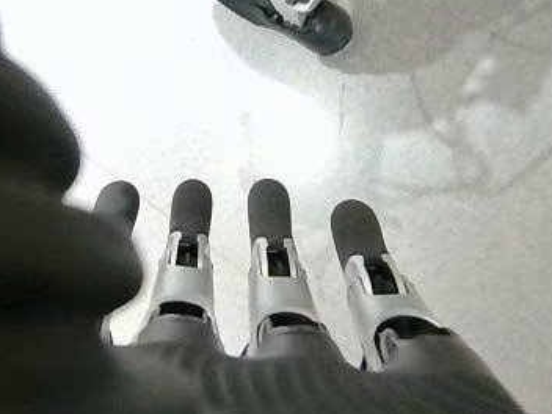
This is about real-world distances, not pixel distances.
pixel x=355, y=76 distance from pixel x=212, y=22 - 7.1in.
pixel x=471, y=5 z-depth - 20.9in.
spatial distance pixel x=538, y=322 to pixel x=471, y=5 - 14.3in.
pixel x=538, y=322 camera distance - 23.8in.
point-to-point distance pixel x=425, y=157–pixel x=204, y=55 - 11.2in.
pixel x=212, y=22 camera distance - 21.7in.
